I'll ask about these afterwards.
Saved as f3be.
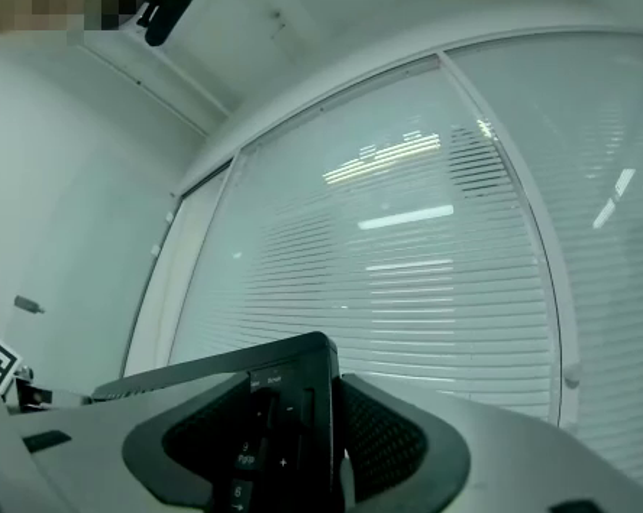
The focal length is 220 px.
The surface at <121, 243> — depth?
About 1.284 m.
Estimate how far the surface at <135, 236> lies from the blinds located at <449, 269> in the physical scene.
About 1.995 m.
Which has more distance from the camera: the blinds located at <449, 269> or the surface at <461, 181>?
The surface at <461, 181>.
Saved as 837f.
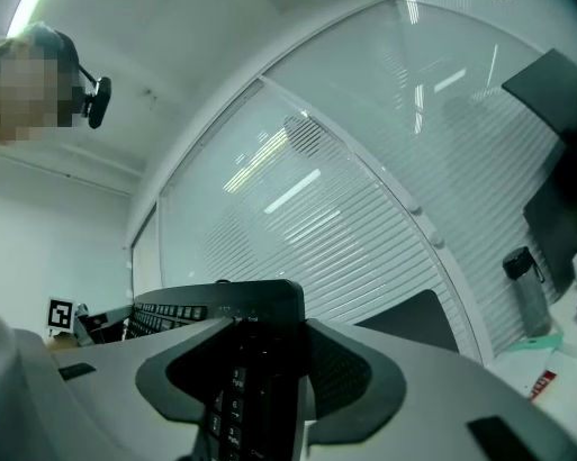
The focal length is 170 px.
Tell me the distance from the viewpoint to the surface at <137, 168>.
About 1.811 m.
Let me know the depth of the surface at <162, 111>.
About 1.509 m.
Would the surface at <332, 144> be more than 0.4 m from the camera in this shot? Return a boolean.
True
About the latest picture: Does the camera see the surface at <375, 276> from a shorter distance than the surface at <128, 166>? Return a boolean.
True
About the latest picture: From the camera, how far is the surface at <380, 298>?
About 0.377 m.
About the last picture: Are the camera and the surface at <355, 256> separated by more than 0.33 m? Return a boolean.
True
